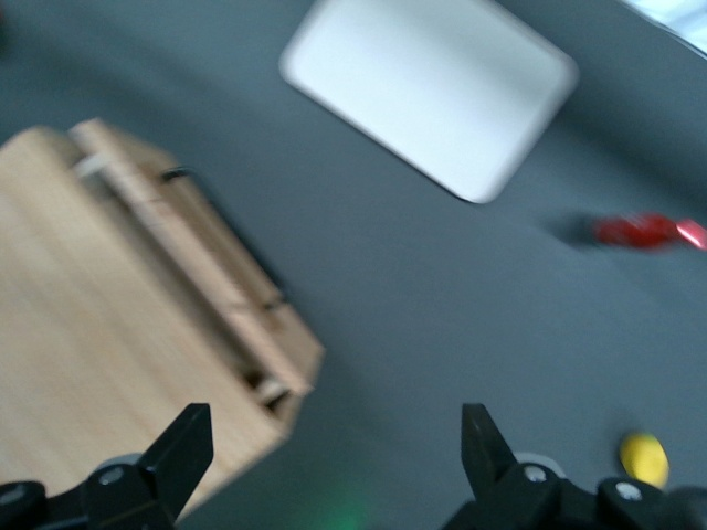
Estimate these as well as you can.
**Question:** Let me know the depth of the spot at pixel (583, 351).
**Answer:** 69.8 cm

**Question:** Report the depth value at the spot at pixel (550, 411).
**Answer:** 70.4 cm

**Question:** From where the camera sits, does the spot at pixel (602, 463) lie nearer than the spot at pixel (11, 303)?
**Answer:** No

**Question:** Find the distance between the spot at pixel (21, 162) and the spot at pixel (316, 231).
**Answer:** 39.6 cm

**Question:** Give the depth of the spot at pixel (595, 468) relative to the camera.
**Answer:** 71.3 cm

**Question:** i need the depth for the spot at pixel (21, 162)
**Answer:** 34.3 cm

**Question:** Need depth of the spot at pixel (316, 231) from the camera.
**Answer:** 67.9 cm

